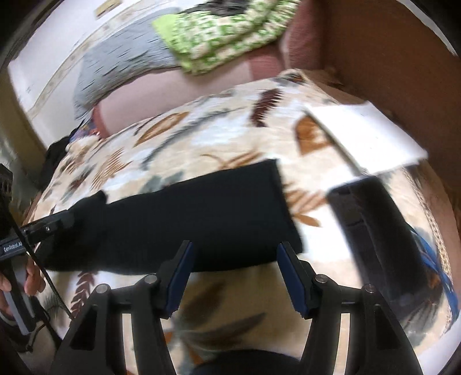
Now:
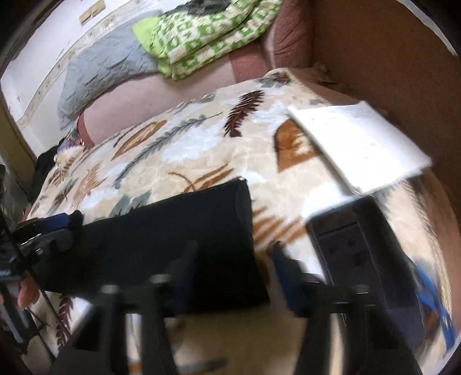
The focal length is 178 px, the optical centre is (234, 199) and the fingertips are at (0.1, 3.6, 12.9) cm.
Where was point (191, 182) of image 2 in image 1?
[225, 163]
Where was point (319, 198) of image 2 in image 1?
[335, 177]
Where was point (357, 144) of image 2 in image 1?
[364, 137]
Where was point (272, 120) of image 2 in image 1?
[291, 114]
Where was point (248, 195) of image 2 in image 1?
[278, 172]
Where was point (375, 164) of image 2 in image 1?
[379, 153]
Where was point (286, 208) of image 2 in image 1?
[308, 183]
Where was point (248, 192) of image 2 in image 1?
[278, 170]
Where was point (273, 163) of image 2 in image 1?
[295, 149]
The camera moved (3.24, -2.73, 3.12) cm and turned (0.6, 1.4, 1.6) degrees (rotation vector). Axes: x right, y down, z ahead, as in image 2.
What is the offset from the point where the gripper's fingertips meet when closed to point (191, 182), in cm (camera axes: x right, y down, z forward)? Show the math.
Same point in image 1: (225, 163)
Lens distortion: small
Without the rotation = (225, 163) rotated by (-0.6, -1.4, -1.6) degrees = (220, 165)
Parallax in x = 220 − 191 = 29 px
Pixels from centre = 220 − 234 = -14 px
Depth = (focal length × move right − pixels from centre × move ahead) / parallax = (178 × 3.24 − (-14) × 3.12) / 29 = (576.72 − (-43.68)) / 29 = 620.4 / 29 = 21.4 cm
Right of the camera = (x − centre x) × depth / focal length = (191 − 234) × 21.4 / 178 = -5.2 cm
Down from the camera = (y − centre y) × depth / focal length = (182 − 199) × 21.4 / 178 = -2.0 cm
Offset = (right, down, depth) − fingertips = (-5.2, -2.0, 21.4) − (0.1, 3.6, 12.9) = (-5.3, -5.6, 8.5) cm
Would closing now pinch that exact spot? no
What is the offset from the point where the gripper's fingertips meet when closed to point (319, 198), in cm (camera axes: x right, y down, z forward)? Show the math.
Same point in image 1: (335, 177)
Lens distortion: too large to triangulate
Depth ≈ 16.2 cm
Right of the camera ≈ 8.4 cm
Down from the camera ≈ 0.0 cm
Offset = (right, down, depth) − fingertips = (8.4, 0.0, 16.2) − (0.1, 3.6, 12.9) = (8.3, -3.6, 3.3) cm
Would closing now pinch that exact spot? no
